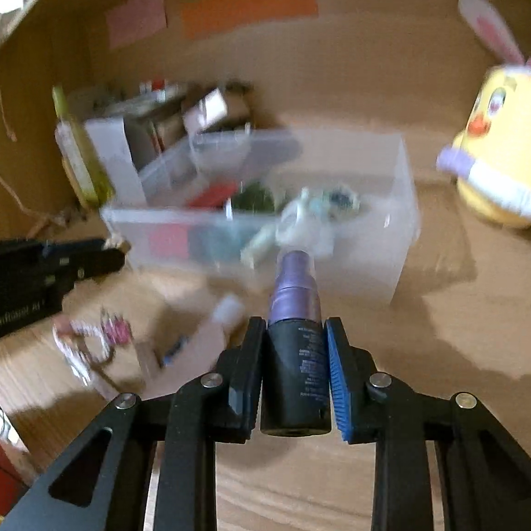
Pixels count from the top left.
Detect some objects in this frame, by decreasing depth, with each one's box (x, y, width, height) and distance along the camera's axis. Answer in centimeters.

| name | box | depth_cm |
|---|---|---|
| yellow glass bottle | [52, 86, 63, 122] | 34.5 |
| clear plastic bin | [101, 129, 319, 173] | 16.8 |

